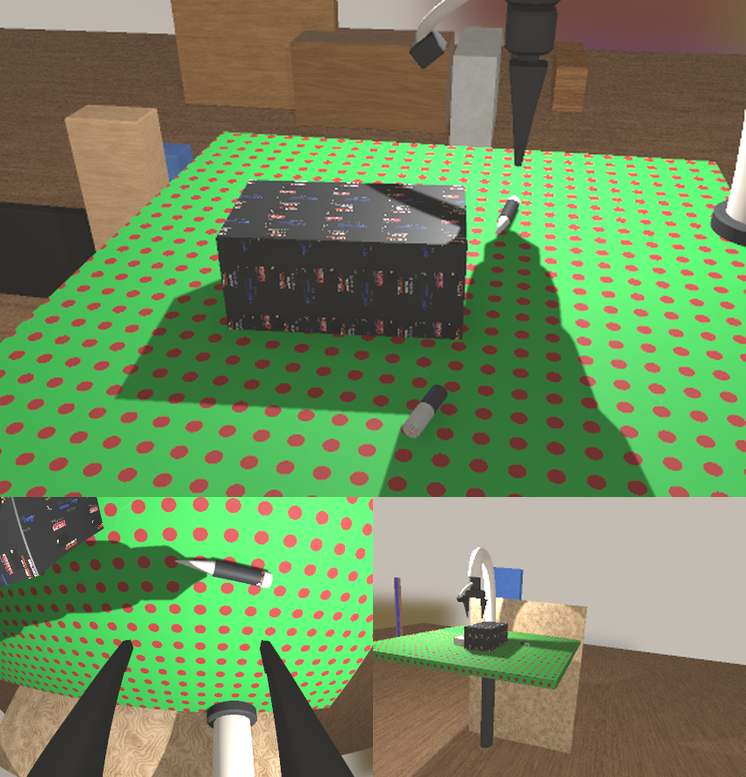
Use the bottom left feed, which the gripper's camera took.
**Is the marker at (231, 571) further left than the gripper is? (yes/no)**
no

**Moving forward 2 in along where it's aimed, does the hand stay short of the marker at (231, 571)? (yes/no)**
yes

